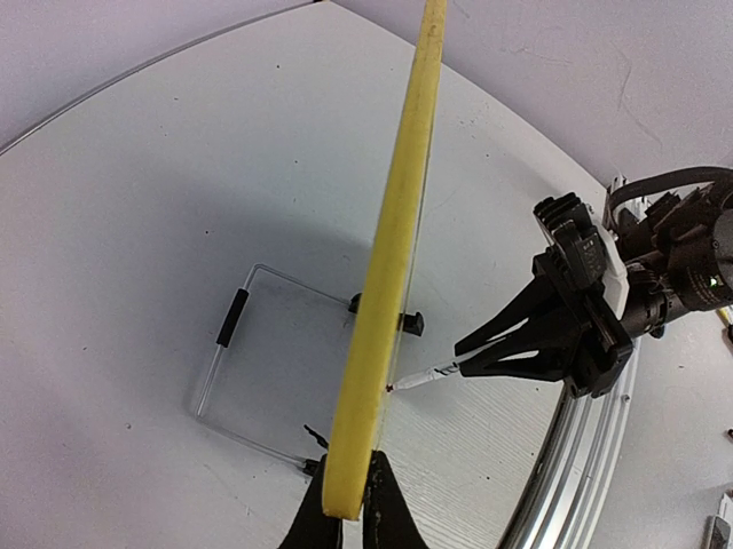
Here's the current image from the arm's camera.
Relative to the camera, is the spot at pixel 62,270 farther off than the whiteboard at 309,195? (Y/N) N.
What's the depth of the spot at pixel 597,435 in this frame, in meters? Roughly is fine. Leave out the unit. 0.37
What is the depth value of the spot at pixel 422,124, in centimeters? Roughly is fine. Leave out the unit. 7
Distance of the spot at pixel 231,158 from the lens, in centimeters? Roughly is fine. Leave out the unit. 42
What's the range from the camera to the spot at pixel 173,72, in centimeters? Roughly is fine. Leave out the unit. 46
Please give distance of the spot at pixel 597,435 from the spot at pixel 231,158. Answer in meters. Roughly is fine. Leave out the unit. 0.53
